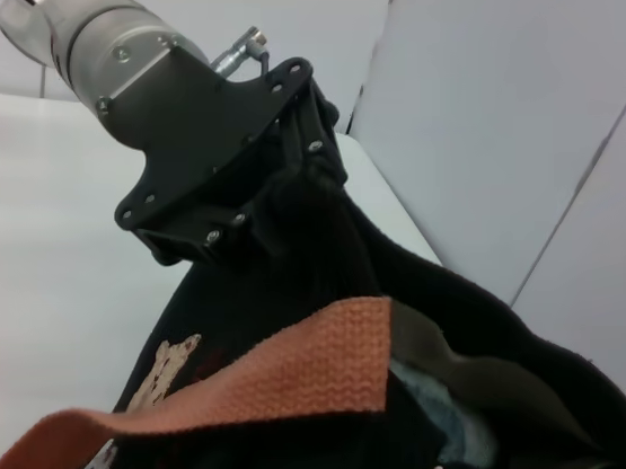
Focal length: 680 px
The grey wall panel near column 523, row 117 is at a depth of 64.9 centimetres.
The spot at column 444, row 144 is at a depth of 76.2 centimetres.
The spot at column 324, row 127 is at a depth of 22.1 centimetres.
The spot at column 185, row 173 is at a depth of 22.3 centimetres.
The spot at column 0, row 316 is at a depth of 50.9 centimetres.
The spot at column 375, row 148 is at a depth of 90.8 centimetres.
